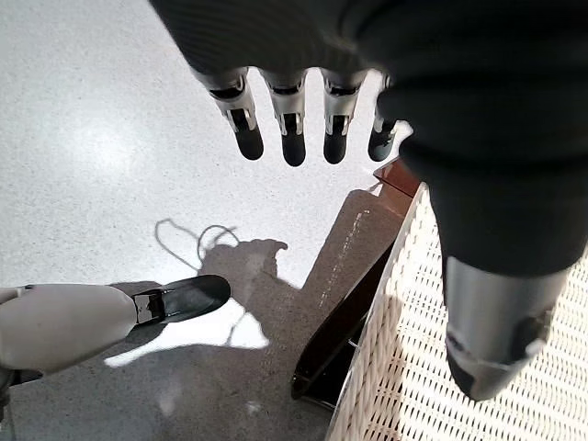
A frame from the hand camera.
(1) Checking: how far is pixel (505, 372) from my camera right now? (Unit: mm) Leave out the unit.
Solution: 79
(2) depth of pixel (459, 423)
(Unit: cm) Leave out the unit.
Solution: 24.2
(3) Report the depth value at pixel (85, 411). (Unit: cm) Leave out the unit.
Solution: 43.8
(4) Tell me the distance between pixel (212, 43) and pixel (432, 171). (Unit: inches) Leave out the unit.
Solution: 2.4
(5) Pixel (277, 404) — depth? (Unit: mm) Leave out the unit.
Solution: 502
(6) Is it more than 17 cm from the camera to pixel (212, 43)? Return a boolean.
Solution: False
